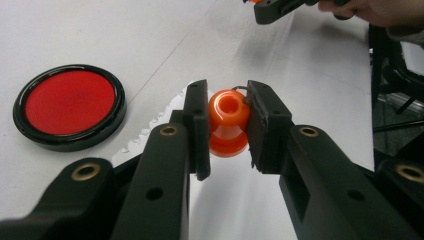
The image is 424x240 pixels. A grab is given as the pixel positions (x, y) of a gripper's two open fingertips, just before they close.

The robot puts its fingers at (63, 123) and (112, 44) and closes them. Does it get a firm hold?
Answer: No

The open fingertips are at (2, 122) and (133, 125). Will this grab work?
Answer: Yes

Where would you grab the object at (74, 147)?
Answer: [[4, 140], [134, 83]]

